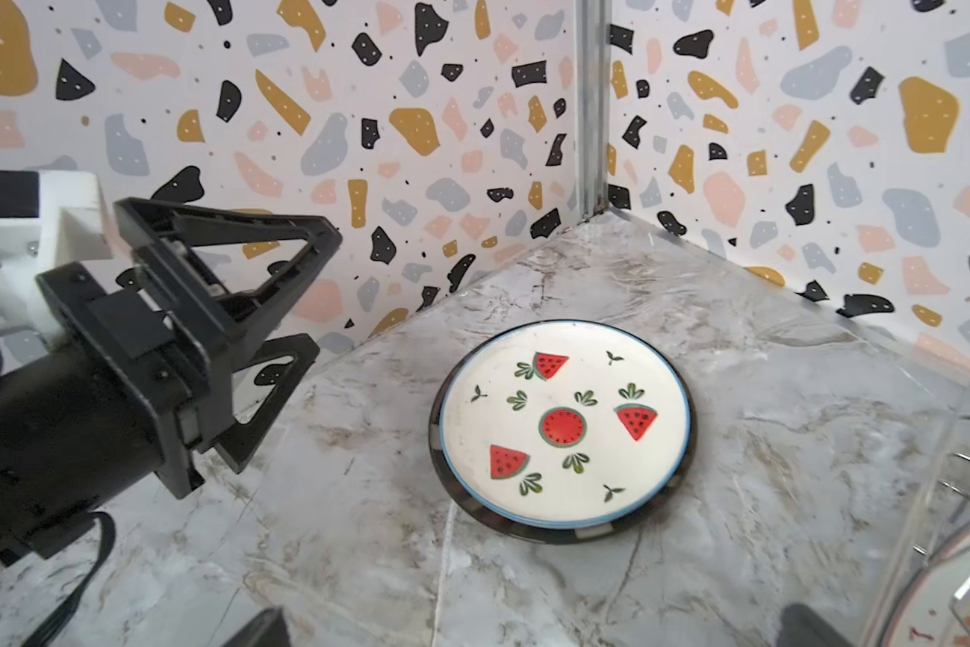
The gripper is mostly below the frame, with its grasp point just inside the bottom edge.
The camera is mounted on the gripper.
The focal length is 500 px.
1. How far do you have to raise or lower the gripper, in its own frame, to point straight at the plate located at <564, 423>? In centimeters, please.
down by 15.9 cm
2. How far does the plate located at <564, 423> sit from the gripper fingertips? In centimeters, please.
roughly 33.2 cm
